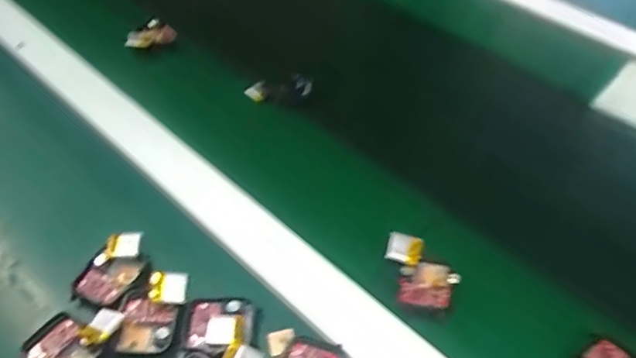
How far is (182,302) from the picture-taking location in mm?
342

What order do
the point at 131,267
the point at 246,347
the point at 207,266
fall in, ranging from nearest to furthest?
the point at 246,347, the point at 131,267, the point at 207,266

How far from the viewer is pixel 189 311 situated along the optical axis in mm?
342

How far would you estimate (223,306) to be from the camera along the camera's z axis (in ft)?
1.12

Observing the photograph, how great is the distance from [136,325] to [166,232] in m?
0.24

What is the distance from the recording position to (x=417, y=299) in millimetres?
354

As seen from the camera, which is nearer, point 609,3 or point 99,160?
point 99,160

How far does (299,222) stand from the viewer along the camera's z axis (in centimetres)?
79.0

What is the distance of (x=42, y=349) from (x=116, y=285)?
0.06 meters

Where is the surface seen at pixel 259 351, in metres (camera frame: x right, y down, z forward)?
(-0.035, 0.102, 0.324)

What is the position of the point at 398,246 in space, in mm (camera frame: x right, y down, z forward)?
(54, 45, 369)

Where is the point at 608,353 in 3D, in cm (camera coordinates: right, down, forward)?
(17.7, 10.6, 33.3)

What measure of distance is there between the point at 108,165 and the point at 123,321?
0.16 metres

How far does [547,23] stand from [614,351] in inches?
16.88

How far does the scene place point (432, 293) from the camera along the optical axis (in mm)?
358

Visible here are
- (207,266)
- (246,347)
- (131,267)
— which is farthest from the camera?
(207,266)

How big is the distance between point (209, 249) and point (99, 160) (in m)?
0.25

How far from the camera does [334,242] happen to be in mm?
842

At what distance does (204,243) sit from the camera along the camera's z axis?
0.65 metres

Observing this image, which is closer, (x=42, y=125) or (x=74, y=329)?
(x=74, y=329)

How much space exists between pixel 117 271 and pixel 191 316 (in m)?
0.06

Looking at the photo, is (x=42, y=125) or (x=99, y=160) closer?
(x=42, y=125)

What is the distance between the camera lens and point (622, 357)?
33.2 centimetres
